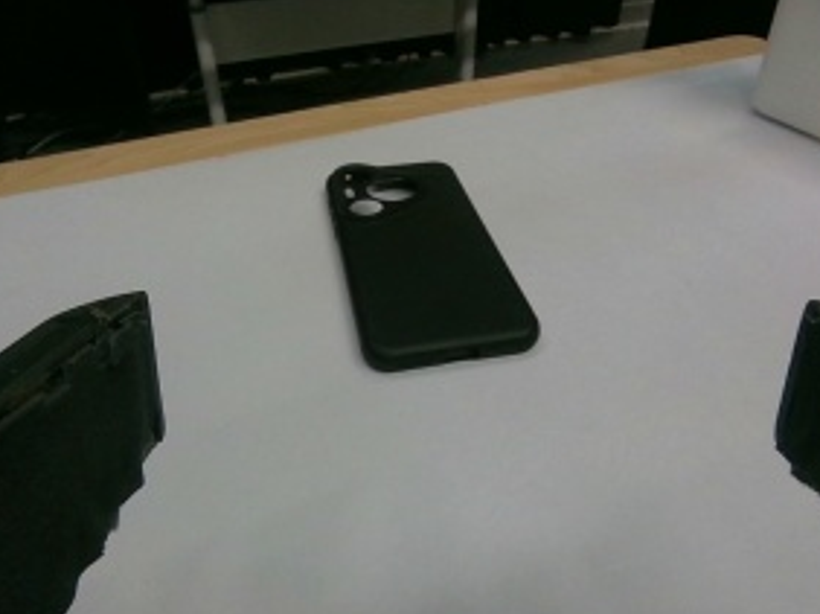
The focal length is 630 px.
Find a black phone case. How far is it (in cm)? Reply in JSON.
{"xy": [425, 263], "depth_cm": 30.5}
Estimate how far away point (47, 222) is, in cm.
35.1
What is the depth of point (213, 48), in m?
1.63
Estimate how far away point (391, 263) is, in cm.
30.5
